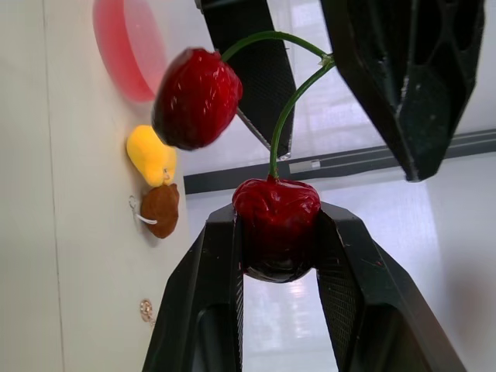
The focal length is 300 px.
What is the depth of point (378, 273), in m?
0.062
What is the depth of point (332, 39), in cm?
6.8
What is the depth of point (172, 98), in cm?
8.6
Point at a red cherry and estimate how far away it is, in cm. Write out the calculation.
Position in the image: (200, 92)
Edges: (180, 148), (215, 52)
Apparent span = sqrt((215 - 180)^2 + (148 - 52)^2) = 102 px
Actual span: about 3.0 cm
Depth = focal length * actual span / apparent span = 300 * 3.0 / 102 = 8.8 cm
